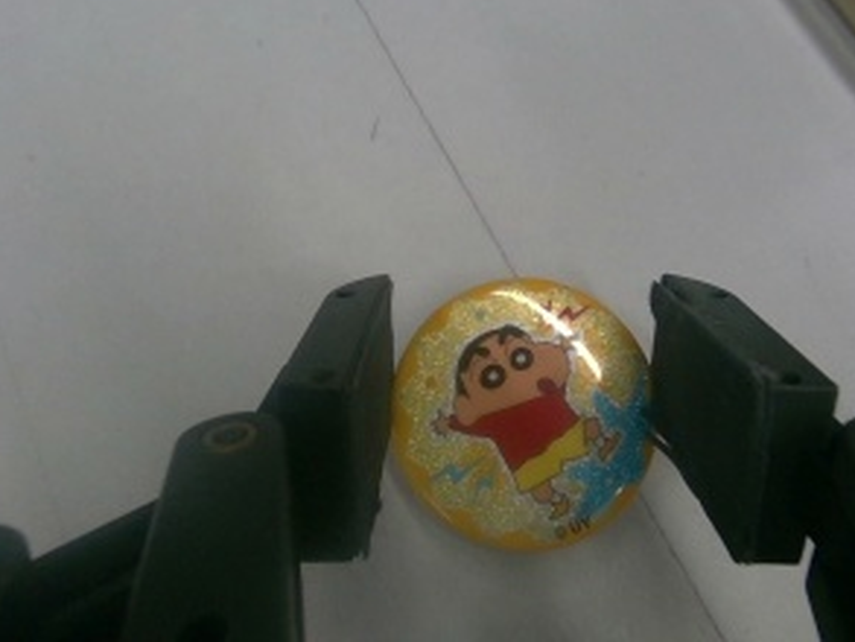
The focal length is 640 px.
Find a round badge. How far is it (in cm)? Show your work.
Pixel: (523, 377)
Edge pixels: (520, 281), (520, 547)
Size in pixels = 547 − 281 = 266 px
Physical size ≈ 3.7 cm
Depth = focal length × physical size / size in pixels = 640 × 3.7 / 266 = 8.9 cm
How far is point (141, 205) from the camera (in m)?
0.127
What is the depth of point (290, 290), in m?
0.123
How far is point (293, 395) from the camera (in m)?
0.069
